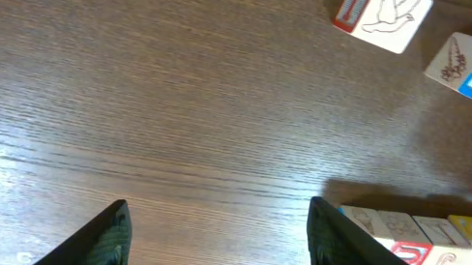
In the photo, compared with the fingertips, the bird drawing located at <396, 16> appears higher.
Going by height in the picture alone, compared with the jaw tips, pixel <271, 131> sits higher.
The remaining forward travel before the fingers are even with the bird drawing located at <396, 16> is 87 millimetres.
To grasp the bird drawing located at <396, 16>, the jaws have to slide right.
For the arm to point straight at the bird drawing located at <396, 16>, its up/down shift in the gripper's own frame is 43 millimetres up.
